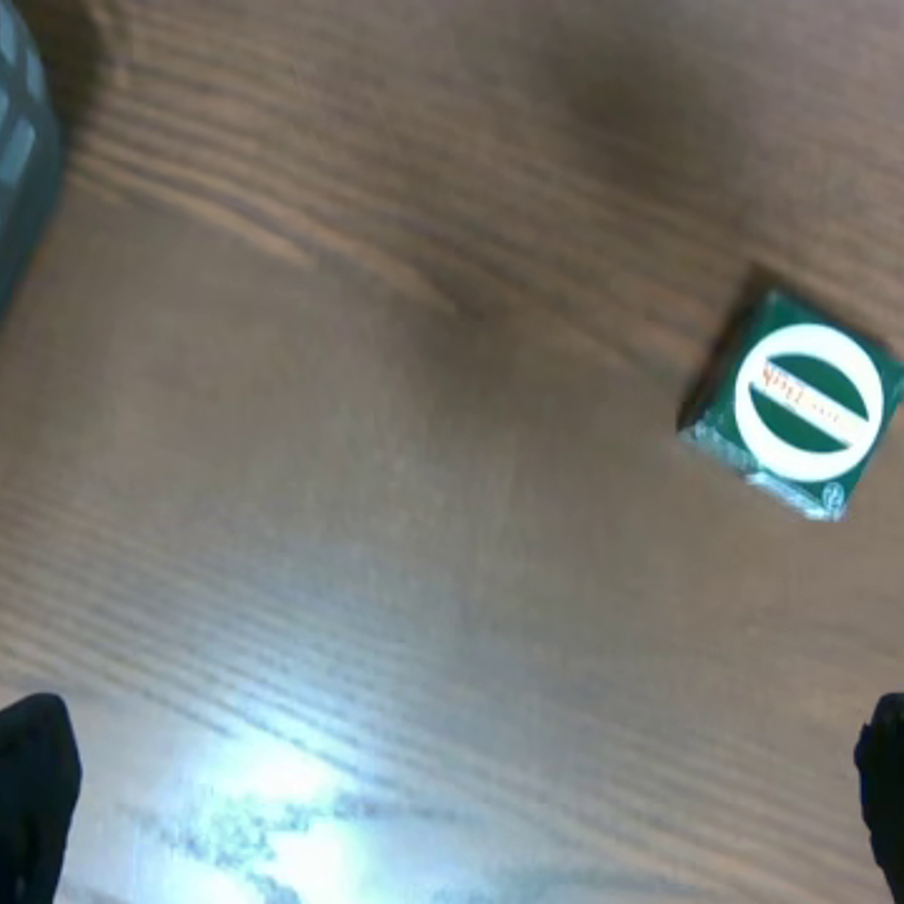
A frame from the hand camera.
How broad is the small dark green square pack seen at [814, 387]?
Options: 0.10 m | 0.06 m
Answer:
0.06 m
